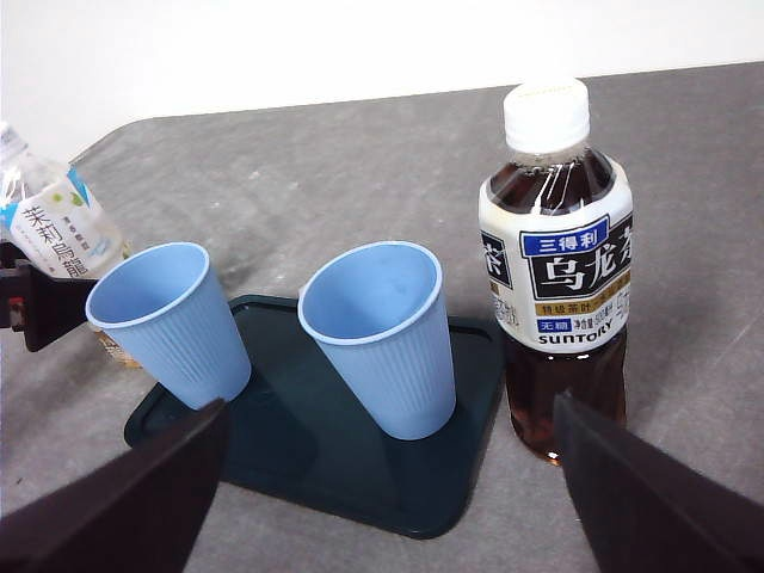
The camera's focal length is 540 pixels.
Prompt: aim check on the oolong bottle at [555, 275], tolerance 3 cm
Response: nope

Prompt: State the distance between the gripper fingertips and the jasmine bottle at [54, 220]. Answer in cm.
Response: 33 cm

Prompt: How far from the camera would you say the oolong bottle at [555, 275] is in cm?
Response: 22 cm

Prompt: Test item: indicate whether the cups is located left or right of the gripper.
Response: left

Prompt: How far in front of the tool tip does the cups sit along the gripper's pointing direction, ignoring sideways offset in cm?
Response: 19 cm

